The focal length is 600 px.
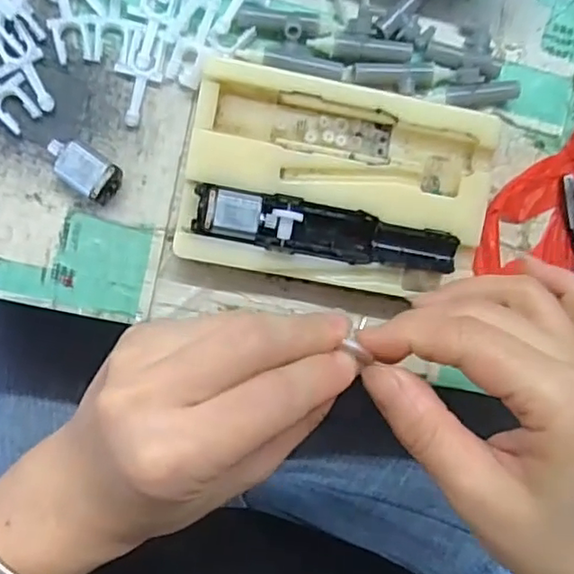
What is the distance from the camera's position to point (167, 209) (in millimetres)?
285

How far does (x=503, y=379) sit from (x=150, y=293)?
16.8 centimetres

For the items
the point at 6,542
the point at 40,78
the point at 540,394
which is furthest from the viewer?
the point at 40,78

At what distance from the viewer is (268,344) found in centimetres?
18.4

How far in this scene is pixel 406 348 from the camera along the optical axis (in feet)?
0.644

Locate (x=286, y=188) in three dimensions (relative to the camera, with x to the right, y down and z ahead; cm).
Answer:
(0.0, -4.4, 26.9)

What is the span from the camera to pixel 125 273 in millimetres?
284

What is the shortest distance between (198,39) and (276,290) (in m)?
0.120

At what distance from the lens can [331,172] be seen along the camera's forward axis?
0.272 meters

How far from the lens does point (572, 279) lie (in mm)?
225

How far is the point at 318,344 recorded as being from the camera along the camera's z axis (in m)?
0.199

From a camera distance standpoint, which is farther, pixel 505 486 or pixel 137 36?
pixel 137 36

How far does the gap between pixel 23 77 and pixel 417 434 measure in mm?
227

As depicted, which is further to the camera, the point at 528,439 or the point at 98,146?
the point at 98,146

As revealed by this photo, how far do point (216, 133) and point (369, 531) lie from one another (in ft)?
0.932

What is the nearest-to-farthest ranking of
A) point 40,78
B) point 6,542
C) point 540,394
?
point 540,394 < point 6,542 < point 40,78

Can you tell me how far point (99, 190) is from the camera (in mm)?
265

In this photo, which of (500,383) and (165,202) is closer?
(500,383)

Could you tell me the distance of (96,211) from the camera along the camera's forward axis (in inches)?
11.04

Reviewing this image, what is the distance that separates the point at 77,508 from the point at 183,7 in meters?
0.213

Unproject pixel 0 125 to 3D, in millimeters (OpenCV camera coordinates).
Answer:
(-129, -73, 272)

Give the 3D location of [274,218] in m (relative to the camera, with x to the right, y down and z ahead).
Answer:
(-0.005, -0.031, 0.268)

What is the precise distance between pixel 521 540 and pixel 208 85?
21.4 centimetres
